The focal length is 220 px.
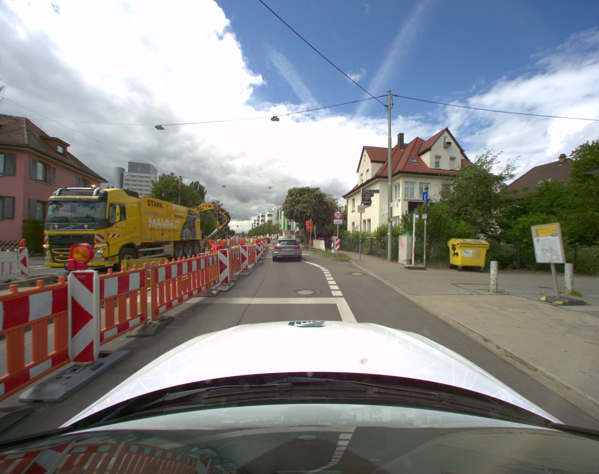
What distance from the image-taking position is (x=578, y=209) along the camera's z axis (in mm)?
15937

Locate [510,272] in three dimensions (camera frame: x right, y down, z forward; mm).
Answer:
(9272, 1636, 10044)

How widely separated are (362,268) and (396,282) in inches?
132

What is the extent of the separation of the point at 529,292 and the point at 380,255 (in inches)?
386

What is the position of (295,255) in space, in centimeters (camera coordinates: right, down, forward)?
(-47, 117, 1325)

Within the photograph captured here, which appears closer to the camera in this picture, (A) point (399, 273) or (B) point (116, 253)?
(A) point (399, 273)

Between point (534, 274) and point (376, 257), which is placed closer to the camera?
point (534, 274)

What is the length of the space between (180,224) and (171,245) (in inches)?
69.7

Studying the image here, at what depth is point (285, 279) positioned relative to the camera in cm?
794

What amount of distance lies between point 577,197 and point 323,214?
19904 millimetres

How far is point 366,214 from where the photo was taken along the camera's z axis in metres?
25.5

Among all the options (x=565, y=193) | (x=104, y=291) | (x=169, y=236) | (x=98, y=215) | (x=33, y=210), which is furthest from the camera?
(x=565, y=193)

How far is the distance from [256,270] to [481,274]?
9313 millimetres

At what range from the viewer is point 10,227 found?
49.1 ft

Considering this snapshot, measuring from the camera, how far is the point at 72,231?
8.98 metres

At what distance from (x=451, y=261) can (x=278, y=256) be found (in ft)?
29.1

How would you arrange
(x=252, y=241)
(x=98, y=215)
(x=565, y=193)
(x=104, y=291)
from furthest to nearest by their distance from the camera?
(x=252, y=241) > (x=565, y=193) > (x=98, y=215) > (x=104, y=291)

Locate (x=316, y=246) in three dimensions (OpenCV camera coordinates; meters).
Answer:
(1.32, 1.15, 23.31)

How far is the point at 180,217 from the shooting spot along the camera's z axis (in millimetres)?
15184

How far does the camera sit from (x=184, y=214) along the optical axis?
15.8 metres

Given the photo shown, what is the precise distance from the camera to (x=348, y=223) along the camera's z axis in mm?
31860

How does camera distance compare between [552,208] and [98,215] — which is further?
[552,208]

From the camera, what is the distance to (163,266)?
417cm
